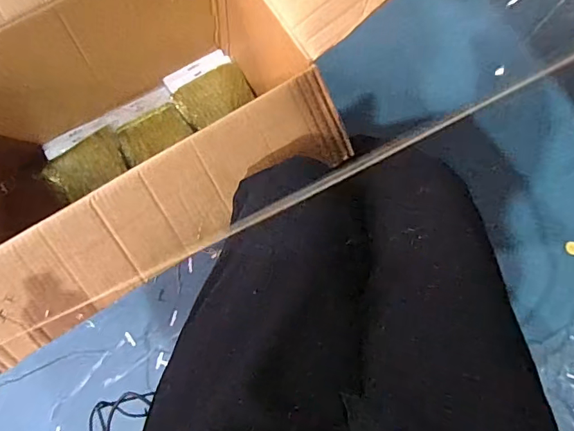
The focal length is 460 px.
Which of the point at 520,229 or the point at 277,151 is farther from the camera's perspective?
the point at 520,229

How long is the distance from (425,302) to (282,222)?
0.623 ft

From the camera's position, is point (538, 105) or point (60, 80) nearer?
point (60, 80)

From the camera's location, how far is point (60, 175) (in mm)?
921

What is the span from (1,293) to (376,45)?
116.3cm

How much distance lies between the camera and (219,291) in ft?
1.740

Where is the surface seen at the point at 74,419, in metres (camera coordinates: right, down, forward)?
(-0.437, 0.411, 0.964)

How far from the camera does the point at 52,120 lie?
0.946 m

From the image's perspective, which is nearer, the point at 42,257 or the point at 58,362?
the point at 42,257

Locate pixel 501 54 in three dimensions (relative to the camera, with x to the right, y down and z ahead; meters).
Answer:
(0.516, -0.396, 1.161)

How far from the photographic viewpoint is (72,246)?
2.061 feet

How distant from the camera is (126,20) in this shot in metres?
0.831

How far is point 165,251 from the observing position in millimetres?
684

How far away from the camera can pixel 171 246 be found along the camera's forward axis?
26.91 inches

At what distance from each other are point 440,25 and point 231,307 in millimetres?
1132

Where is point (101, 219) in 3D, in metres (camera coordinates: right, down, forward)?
(-0.260, 0.006, 0.629)

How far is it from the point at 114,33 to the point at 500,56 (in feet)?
2.996

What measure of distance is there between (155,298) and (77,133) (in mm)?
409

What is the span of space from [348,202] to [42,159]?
28.88 inches

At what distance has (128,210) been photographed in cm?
63.8

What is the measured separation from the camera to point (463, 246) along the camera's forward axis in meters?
0.596

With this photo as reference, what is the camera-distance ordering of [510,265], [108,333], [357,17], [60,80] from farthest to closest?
[510,265] → [108,333] → [60,80] → [357,17]

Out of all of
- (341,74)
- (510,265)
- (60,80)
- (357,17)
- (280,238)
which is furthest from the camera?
(341,74)
